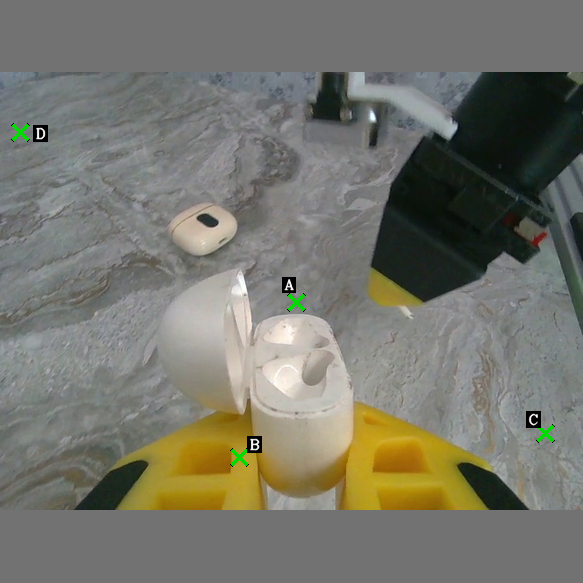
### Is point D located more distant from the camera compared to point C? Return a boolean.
True

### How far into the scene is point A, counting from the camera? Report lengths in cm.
27.6

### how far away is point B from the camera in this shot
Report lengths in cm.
6.2

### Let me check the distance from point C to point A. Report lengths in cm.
18.4

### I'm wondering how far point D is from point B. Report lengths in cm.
49.2

